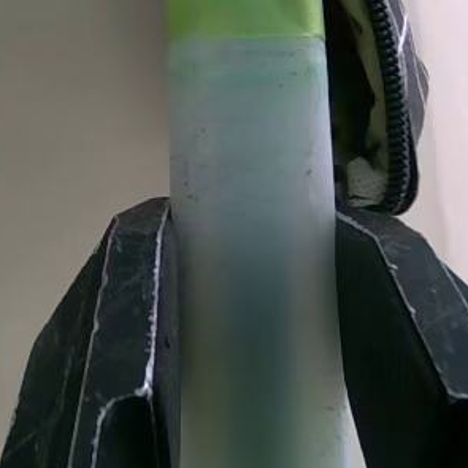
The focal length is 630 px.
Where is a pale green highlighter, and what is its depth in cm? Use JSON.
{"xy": [262, 405], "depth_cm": 8.3}
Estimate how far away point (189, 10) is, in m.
0.091
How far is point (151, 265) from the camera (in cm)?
7.5
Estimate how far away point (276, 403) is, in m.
0.083
